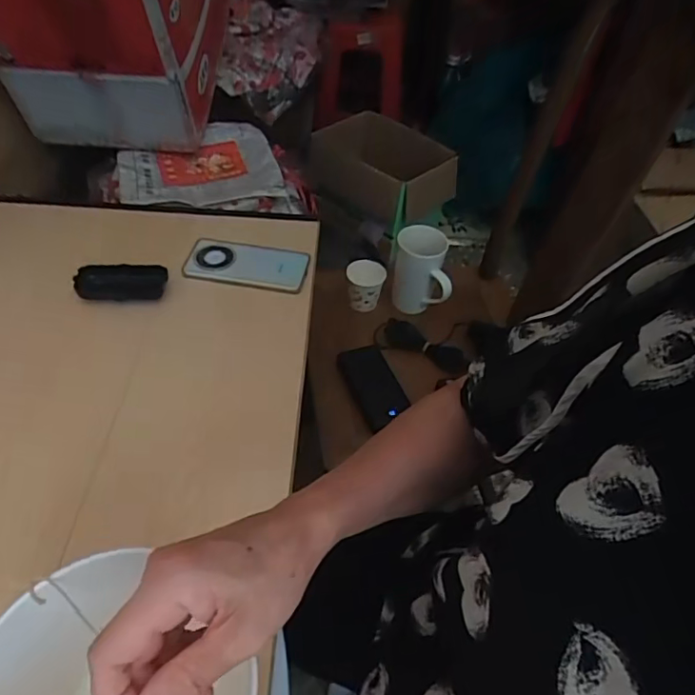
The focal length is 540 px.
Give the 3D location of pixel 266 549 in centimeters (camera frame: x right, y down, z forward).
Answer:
(-4.4, 10.9, 29.3)

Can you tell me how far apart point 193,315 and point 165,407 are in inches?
5.54

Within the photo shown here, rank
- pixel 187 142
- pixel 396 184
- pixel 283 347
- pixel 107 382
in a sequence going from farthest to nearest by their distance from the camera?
pixel 396 184 → pixel 187 142 → pixel 283 347 → pixel 107 382

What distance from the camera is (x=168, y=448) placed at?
58.5 cm

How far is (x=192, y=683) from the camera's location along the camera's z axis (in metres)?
0.26

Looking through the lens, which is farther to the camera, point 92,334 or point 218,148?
point 218,148

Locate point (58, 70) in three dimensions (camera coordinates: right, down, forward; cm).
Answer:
(-55.0, -52.7, 103.7)

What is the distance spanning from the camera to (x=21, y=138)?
45.27 inches

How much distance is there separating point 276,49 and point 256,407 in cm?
130.2

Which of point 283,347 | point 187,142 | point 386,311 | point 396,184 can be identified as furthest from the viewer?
point 396,184

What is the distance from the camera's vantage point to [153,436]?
1.938ft

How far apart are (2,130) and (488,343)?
1.06m

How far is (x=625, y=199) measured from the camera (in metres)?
0.74

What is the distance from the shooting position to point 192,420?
61.5 centimetres

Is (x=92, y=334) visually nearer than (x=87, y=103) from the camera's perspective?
Yes

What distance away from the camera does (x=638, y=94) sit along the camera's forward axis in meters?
0.72

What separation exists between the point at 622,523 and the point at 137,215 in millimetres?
798

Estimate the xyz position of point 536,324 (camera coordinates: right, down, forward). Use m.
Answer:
(0.141, -0.017, 0.406)

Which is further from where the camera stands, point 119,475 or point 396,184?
point 396,184

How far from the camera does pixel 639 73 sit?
706 mm

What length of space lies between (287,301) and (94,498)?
0.34m

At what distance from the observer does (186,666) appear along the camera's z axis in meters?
0.27

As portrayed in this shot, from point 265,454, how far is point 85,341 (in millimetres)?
260
